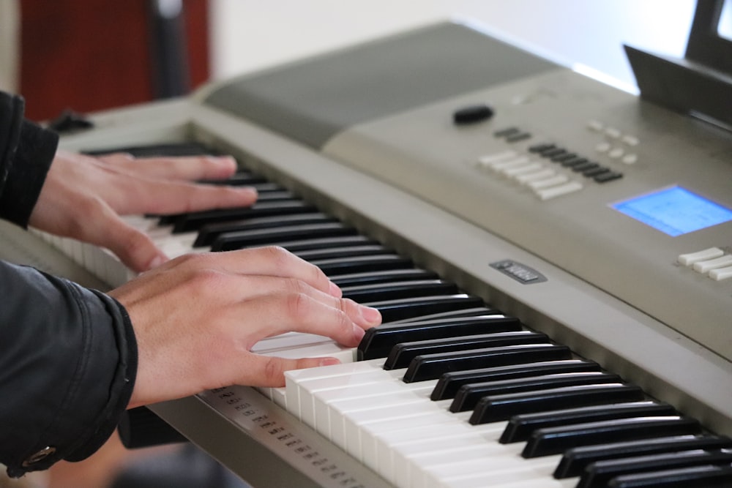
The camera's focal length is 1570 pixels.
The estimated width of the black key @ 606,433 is 9mm.
